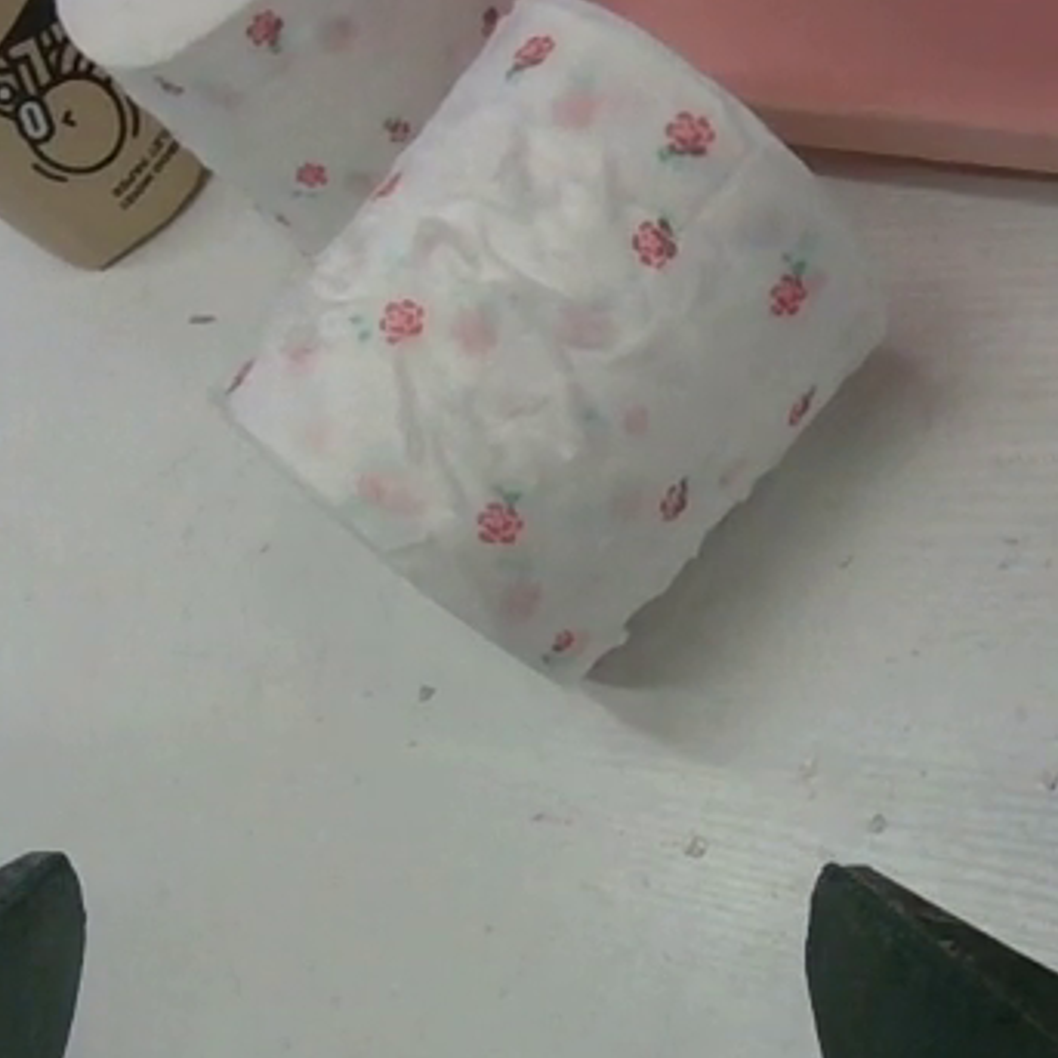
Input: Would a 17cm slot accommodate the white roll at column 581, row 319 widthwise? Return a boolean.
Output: True
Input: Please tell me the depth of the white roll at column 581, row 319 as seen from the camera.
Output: 26.6cm.
